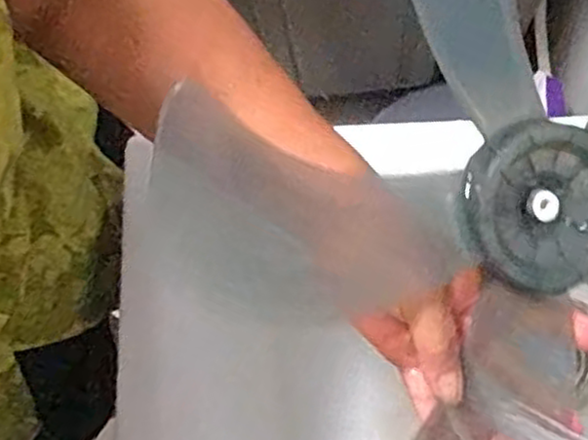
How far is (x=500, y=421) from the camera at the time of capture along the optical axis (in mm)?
387

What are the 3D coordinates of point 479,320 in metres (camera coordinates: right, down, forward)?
(0.100, 0.054, 0.388)

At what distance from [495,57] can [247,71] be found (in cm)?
12.9

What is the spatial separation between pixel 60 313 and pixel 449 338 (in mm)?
229

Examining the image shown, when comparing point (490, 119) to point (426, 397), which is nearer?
point (490, 119)

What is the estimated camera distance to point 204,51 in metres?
0.368

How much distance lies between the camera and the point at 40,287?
43.9 centimetres

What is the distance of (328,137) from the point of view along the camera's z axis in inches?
15.30

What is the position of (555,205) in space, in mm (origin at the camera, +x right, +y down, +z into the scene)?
(139, -7, 372)

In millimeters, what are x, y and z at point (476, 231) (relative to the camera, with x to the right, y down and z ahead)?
(93, 6, 360)

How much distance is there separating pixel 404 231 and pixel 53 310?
21.2 centimetres

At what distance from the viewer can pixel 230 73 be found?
1.228 feet

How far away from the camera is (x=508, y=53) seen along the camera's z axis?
35.5 cm

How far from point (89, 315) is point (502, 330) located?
10.09 inches

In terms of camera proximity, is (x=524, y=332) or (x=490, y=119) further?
(x=524, y=332)

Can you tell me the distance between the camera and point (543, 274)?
14.79 inches

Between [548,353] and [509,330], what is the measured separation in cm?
2.4

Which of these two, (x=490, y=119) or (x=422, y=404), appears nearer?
(x=490, y=119)

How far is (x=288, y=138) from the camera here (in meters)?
0.384

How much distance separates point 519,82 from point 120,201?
292mm

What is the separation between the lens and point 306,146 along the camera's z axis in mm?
384
